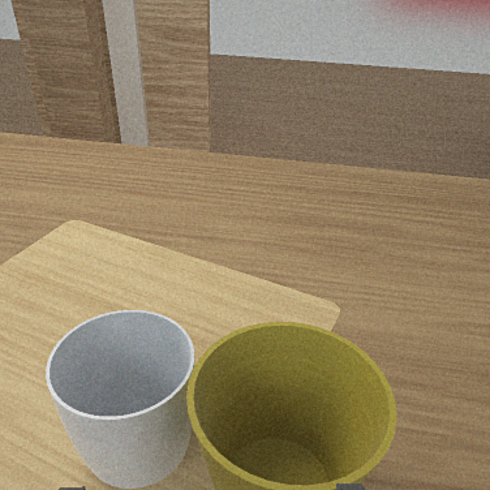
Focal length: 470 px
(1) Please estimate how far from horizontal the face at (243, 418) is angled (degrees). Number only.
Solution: 80
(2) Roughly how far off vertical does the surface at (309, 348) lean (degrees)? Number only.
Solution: 10
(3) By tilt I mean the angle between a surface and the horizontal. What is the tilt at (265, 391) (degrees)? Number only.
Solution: 80
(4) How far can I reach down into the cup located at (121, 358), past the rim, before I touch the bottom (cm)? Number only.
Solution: 7
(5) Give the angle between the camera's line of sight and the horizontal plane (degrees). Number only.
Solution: 34
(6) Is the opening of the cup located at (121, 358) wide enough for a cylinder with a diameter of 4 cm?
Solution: yes
